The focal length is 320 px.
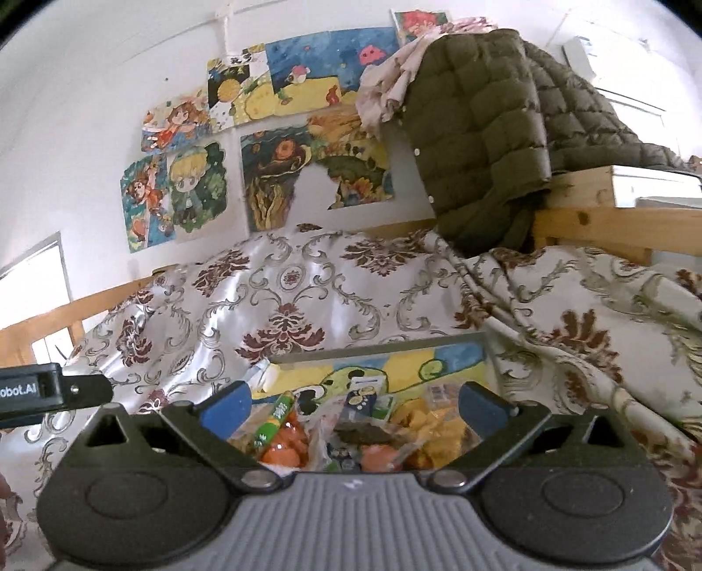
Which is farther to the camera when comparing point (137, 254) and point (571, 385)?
point (137, 254)

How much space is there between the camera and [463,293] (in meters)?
0.568

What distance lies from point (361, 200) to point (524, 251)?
617 millimetres

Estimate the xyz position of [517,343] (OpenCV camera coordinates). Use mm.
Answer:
(191, 47, 351)

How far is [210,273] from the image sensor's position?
72.1 centimetres

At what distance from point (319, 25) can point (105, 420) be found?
1.412 metres

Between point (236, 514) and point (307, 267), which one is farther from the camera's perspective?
point (307, 267)

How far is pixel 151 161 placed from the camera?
1.007 meters

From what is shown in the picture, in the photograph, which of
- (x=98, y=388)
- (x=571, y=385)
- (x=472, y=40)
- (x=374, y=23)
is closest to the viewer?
(x=98, y=388)

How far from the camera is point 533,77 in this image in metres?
0.562

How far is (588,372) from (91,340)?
33.48 inches

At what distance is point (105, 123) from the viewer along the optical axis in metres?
0.944

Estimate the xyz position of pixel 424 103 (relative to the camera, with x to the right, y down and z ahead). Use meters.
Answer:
(0.174, -0.514, 0.710)

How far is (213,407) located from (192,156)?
123.2cm

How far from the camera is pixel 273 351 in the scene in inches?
21.39

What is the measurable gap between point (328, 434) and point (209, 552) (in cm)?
28.8

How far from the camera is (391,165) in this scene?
1.056 meters

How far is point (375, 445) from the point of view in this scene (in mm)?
253

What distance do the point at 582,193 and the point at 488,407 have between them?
0.548 meters

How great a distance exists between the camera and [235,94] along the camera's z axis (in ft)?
3.160

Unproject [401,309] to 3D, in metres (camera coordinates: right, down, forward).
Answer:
(0.082, 0.011, 0.582)

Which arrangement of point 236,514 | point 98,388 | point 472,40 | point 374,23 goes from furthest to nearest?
1. point 374,23
2. point 472,40
3. point 98,388
4. point 236,514

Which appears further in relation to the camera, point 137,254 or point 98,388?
point 137,254
